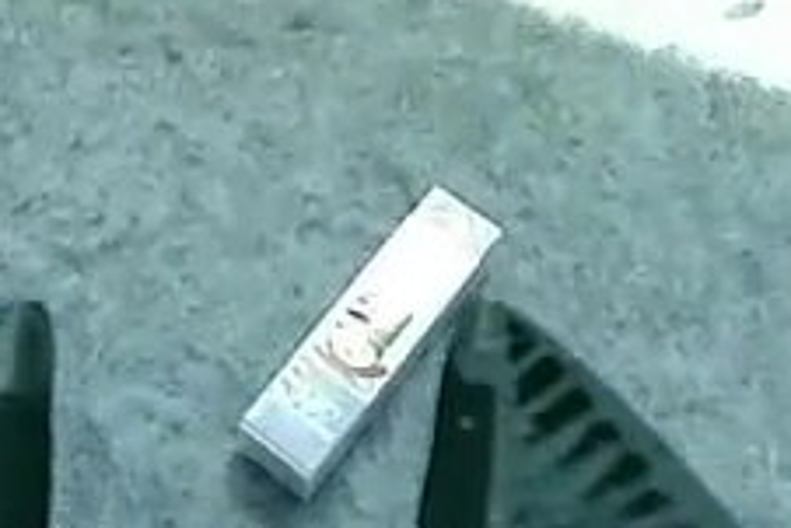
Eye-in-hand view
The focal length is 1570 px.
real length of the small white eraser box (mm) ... 63
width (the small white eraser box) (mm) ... 17
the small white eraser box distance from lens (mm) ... 278
